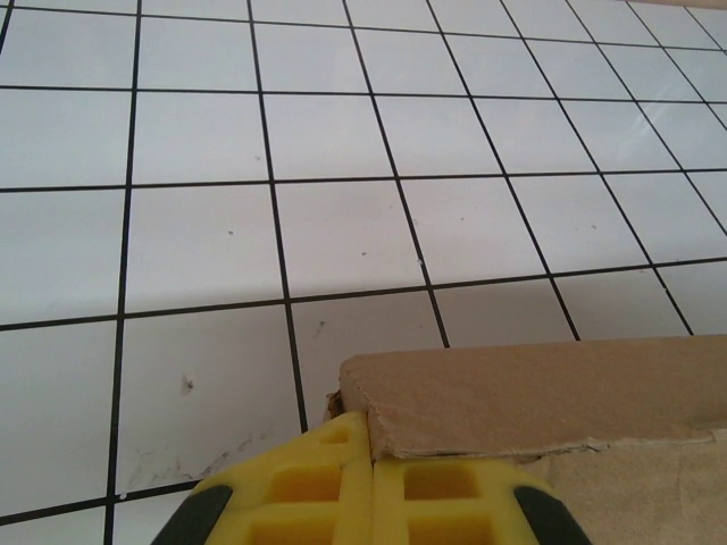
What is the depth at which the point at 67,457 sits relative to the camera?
0.23 metres

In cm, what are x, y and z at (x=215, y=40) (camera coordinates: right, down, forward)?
(-13.3, -21.4, 40.6)

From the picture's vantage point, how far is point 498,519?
0.06m

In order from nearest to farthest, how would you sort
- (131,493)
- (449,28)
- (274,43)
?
(131,493) → (274,43) → (449,28)

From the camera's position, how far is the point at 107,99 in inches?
13.71

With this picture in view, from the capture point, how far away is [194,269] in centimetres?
29.1

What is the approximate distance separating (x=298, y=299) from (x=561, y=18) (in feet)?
1.64

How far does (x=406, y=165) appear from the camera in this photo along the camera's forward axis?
37.2 centimetres

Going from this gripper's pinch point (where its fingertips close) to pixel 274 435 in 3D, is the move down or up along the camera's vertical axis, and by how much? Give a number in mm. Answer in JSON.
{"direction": "down", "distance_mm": 55}

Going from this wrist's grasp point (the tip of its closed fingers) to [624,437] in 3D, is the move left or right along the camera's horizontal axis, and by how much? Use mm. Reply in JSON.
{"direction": "right", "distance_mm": 49}

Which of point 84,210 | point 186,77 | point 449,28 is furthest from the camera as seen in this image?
point 449,28

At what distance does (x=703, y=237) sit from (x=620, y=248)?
0.09 meters

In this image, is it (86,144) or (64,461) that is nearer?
(64,461)

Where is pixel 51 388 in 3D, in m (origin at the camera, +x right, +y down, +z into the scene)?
(-0.168, 0.062, 0.241)

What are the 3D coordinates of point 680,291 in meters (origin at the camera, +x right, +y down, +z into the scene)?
(0.258, 0.013, 0.359)

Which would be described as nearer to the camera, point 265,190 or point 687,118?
point 265,190

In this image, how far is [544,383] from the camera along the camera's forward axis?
9.8 cm

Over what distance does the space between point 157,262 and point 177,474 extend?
0.13 meters

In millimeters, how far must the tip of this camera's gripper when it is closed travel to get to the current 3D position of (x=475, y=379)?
26

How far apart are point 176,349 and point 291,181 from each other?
0.15 m

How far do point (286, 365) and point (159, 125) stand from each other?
8.50 inches

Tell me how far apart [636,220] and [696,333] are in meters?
0.11

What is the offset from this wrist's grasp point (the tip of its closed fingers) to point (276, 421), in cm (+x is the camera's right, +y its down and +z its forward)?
(-4.9, 4.9, 16.0)

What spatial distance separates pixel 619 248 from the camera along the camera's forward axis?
37.0cm

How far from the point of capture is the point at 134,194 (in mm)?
310

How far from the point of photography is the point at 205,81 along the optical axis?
378mm

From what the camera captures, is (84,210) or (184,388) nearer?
(184,388)
